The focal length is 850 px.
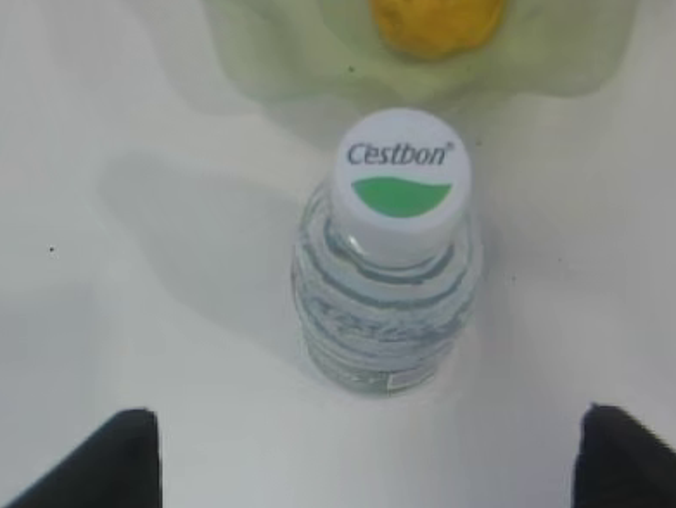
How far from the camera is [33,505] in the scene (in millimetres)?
91

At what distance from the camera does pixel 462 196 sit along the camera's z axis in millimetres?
187

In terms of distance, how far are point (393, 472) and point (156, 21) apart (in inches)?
9.19

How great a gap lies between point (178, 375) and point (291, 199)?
0.090 meters

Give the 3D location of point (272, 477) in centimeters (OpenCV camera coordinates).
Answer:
(-2.6, 8.9, 33.9)

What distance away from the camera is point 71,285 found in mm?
364

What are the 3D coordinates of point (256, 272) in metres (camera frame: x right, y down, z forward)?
(-0.035, 0.008, 0.365)

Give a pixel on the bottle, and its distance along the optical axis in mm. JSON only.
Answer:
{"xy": [389, 270], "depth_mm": 203}

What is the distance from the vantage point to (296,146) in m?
0.383

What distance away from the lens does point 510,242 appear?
368 millimetres

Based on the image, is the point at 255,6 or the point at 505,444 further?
the point at 255,6

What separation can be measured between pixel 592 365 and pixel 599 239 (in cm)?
5.6

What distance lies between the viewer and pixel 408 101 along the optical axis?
39.0cm

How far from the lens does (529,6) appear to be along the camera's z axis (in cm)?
39.9

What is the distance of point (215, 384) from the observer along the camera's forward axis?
13.80 inches

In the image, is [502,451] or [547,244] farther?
[547,244]

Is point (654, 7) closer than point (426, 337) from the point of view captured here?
No

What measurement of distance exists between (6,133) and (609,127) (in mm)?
272
